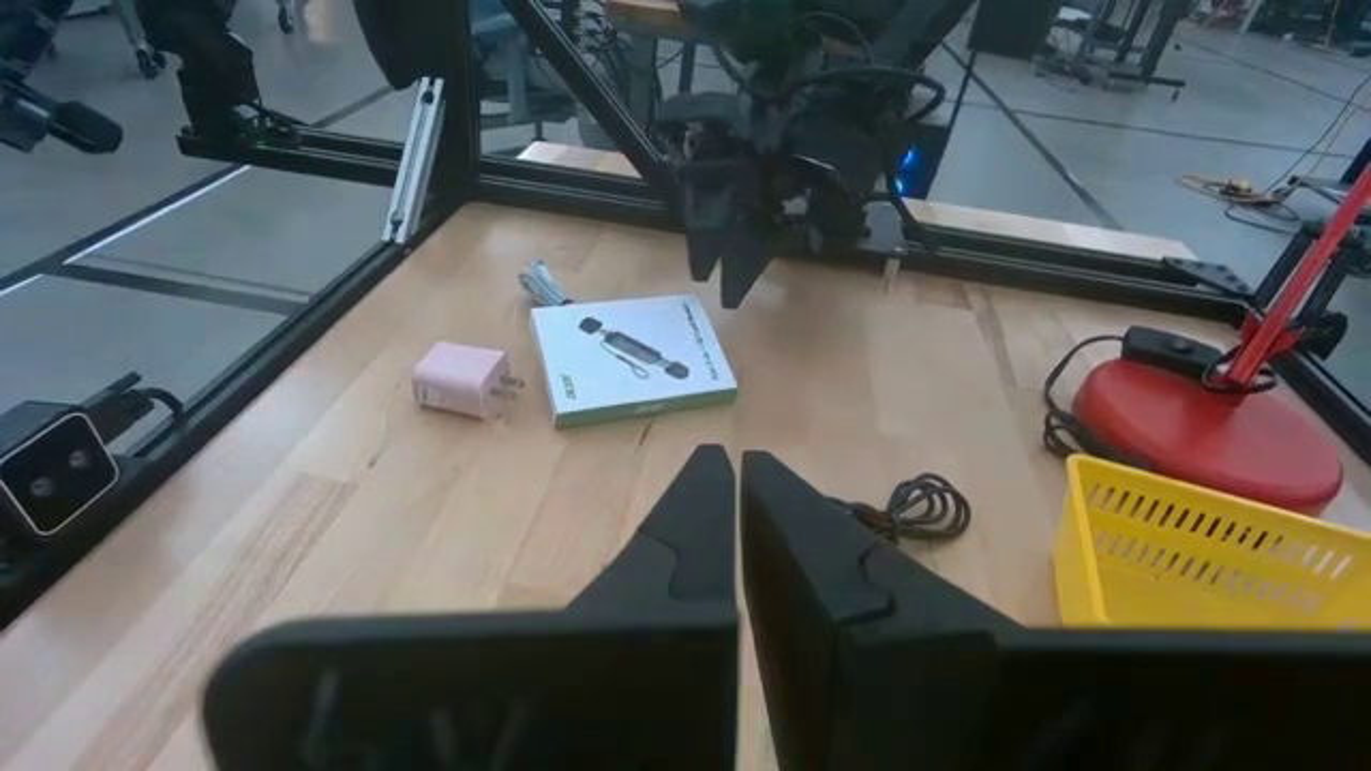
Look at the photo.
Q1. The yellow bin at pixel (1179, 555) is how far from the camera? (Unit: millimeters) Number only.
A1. 356

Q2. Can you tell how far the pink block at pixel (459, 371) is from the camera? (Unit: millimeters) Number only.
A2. 404

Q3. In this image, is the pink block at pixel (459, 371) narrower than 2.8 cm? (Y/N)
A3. N

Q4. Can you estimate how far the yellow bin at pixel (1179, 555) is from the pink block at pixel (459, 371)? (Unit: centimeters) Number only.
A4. 40.0

